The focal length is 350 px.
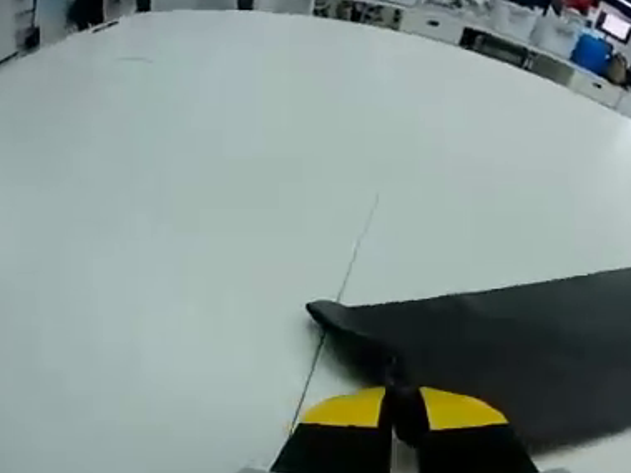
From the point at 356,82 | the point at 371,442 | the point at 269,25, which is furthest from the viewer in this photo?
the point at 269,25

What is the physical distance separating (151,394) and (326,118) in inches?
11.52

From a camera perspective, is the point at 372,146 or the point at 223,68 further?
the point at 223,68

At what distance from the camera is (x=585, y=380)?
5.24 inches

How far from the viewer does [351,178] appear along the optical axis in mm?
264

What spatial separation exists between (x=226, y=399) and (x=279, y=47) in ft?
1.96

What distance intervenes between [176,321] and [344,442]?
115mm

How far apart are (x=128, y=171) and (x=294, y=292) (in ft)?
0.59

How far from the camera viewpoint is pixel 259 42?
596mm

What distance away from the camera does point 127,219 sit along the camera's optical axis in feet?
0.69

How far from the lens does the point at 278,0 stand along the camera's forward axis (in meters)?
2.16

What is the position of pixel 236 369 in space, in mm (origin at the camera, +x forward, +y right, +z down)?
(146, -37, 58)

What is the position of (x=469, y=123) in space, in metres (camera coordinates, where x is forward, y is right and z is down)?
(0.384, 0.182, -0.141)

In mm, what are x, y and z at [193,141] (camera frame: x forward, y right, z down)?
(291, -111, -81)

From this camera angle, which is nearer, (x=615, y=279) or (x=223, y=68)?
(x=615, y=279)

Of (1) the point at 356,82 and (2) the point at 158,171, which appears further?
(1) the point at 356,82

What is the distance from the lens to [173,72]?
444 mm

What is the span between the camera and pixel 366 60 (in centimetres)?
55.0

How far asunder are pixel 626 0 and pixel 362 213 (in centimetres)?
812.0

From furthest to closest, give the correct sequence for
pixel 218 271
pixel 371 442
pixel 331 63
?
pixel 331 63, pixel 218 271, pixel 371 442

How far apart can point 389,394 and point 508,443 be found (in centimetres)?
4.6

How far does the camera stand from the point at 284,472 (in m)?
0.07

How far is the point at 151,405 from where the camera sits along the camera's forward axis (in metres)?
0.13
